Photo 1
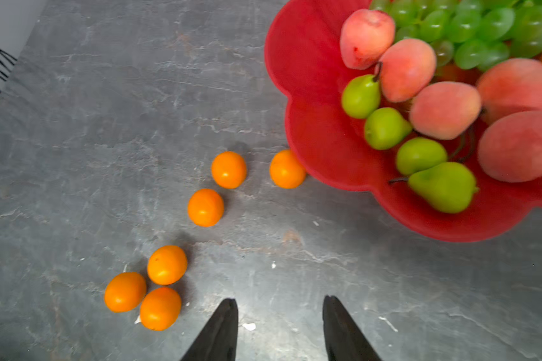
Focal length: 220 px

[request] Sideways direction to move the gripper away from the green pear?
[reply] Left.
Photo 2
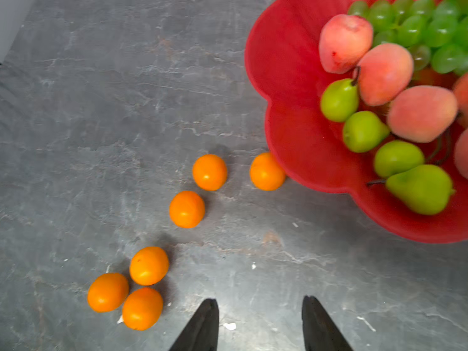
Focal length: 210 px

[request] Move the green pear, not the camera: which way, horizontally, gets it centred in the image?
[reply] Left.
